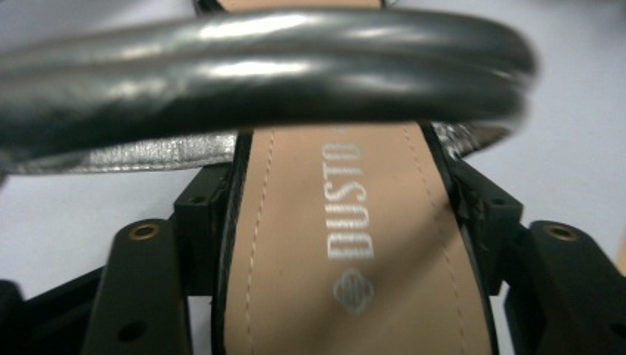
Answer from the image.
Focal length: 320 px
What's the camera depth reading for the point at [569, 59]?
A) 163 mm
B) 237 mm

A)

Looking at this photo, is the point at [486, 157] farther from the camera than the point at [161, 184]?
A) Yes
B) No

A)

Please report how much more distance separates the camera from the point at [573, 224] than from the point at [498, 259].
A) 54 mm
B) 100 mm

A)

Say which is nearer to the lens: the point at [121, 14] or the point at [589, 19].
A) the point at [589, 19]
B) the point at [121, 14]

B)

